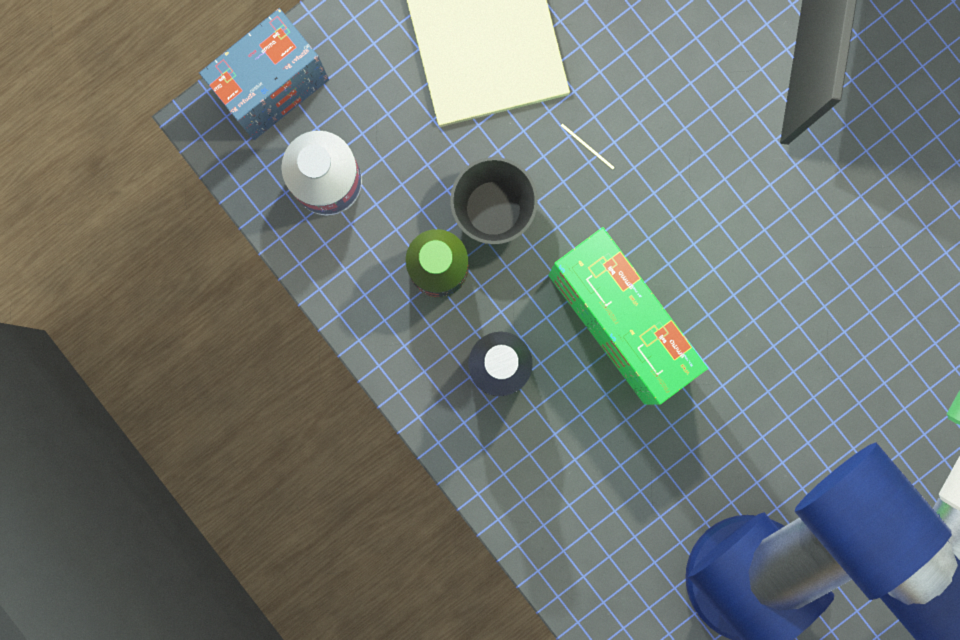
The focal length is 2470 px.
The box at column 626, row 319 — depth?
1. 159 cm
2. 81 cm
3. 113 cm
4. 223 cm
4
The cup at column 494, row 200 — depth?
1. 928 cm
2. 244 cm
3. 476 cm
2
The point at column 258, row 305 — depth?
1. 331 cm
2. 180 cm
1
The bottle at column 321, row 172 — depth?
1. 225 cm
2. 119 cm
1
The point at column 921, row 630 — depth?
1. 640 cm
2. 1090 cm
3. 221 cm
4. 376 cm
3
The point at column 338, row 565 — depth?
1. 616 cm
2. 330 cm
2
